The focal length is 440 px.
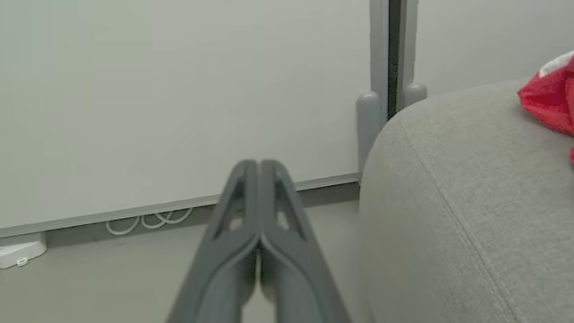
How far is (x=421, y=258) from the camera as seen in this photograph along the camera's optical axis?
342mm

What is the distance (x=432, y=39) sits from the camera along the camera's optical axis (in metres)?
0.705

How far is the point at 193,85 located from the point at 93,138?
0.637 feet

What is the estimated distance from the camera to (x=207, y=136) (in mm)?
739

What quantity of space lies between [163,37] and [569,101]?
0.522m

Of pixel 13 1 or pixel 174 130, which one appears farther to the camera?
pixel 174 130

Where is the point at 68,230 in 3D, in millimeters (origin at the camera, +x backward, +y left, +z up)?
(-890, 457, -146)

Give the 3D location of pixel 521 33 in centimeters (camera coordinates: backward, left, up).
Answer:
(-71.6, -38.1, 20.9)

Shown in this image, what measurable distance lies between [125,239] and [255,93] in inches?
15.80

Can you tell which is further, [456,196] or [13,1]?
[13,1]

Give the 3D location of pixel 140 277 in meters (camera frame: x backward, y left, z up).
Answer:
(-0.760, 0.260, -0.204)

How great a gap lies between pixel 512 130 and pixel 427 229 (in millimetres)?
115

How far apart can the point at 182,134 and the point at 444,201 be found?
1.622ft

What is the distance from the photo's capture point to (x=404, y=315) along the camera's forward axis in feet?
1.215

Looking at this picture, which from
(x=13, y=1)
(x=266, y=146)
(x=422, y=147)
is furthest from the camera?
(x=266, y=146)

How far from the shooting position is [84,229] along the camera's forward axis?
2.922ft

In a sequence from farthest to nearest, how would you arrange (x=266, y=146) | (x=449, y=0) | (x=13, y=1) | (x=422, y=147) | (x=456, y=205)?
(x=266, y=146) > (x=449, y=0) > (x=13, y=1) > (x=422, y=147) > (x=456, y=205)

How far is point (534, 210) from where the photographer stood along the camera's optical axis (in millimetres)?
293

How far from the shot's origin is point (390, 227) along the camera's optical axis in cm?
41.0

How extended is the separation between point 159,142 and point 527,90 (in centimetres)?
55.1

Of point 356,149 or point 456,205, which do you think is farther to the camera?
point 356,149

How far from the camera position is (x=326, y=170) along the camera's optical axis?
2.649 ft

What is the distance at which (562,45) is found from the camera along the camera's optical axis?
0.736 meters
